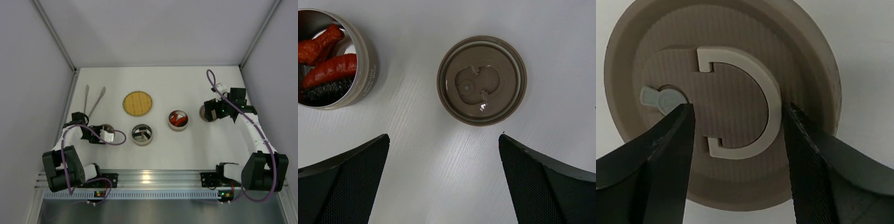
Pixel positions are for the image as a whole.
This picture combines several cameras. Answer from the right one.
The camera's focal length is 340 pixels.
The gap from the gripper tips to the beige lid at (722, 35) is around 37 millimetres.
